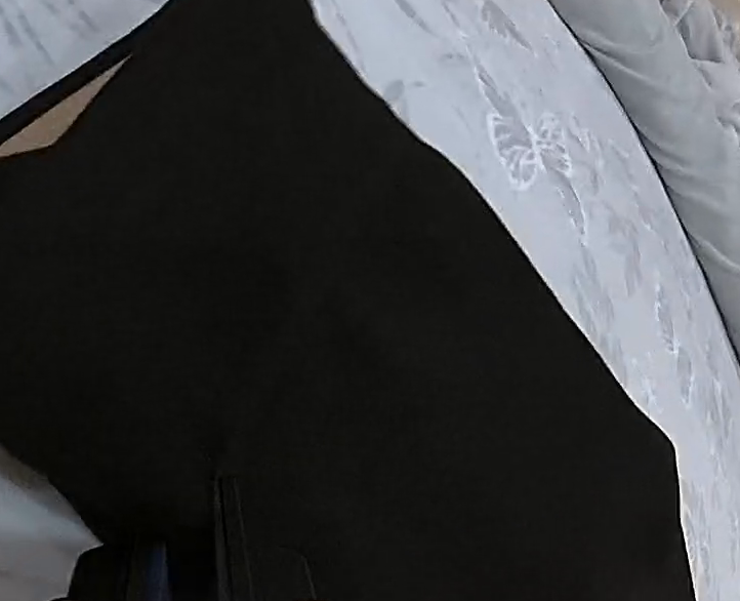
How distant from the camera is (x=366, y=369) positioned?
7.32 inches

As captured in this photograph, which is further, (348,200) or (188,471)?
(348,200)

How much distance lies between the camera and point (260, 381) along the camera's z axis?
155 mm

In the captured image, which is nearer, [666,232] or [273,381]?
[273,381]

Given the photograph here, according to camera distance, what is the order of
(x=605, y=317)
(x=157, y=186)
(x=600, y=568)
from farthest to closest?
(x=605, y=317) → (x=600, y=568) → (x=157, y=186)

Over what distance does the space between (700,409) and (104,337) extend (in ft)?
2.241

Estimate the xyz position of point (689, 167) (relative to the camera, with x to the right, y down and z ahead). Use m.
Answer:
(0.511, -0.203, 0.880)

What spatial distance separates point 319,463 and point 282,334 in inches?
1.39

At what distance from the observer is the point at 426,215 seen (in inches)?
9.80

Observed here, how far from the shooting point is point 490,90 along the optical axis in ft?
1.356

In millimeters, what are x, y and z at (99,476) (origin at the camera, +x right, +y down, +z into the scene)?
(-53, 35, 114)

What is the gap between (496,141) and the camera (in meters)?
0.384

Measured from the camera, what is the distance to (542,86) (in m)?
0.533

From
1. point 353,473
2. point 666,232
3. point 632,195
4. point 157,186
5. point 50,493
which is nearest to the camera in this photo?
point 50,493

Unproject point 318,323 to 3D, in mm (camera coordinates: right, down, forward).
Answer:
(-14, 6, 177)

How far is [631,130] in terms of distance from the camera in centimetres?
85.0

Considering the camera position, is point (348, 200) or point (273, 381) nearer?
point (273, 381)

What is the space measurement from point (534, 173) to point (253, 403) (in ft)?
1.057

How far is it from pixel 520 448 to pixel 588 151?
416 millimetres

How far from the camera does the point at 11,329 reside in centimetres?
11.0

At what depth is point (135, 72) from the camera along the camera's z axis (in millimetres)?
158

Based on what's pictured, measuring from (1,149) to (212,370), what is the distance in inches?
2.95

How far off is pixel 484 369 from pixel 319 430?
0.089 m
